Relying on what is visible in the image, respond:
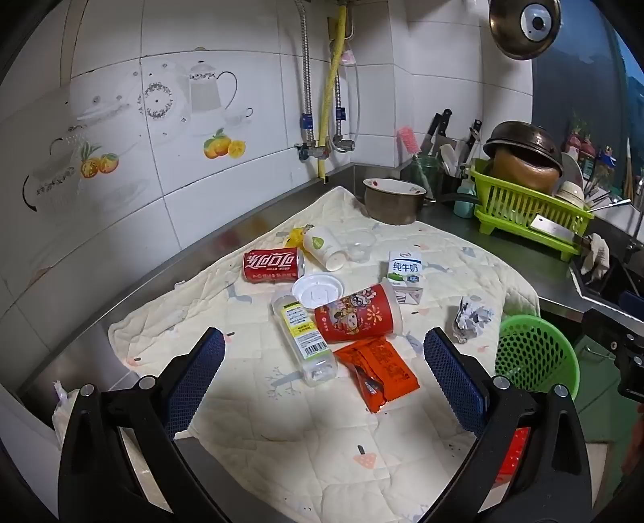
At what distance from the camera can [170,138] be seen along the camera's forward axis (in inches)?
12.26

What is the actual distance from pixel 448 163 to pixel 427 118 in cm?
21.6

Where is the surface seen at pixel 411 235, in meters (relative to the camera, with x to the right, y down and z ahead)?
(0.224, -0.063, 0.614)

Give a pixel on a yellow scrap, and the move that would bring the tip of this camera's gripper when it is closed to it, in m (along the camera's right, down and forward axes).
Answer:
(294, 237), offset (-0.066, -0.082, 0.408)

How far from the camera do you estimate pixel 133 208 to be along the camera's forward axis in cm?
29.5

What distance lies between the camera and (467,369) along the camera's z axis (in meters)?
0.074

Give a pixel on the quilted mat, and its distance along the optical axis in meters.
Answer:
(306,434), 0.244 meters

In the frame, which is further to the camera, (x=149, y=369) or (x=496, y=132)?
(x=496, y=132)

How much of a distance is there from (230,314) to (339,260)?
236 mm

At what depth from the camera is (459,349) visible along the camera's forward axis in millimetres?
325

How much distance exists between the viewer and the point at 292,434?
24.3cm

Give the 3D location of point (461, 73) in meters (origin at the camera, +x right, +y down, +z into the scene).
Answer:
(0.496, -0.677, 0.606)

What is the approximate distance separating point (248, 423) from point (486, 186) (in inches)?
28.88

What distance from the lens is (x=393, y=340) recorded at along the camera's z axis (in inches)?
14.07

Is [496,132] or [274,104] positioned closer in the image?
[274,104]

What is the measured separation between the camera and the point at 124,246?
0.970 ft

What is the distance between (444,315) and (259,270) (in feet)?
1.121

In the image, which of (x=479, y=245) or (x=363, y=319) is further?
(x=479, y=245)

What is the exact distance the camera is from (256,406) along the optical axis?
0.902 feet
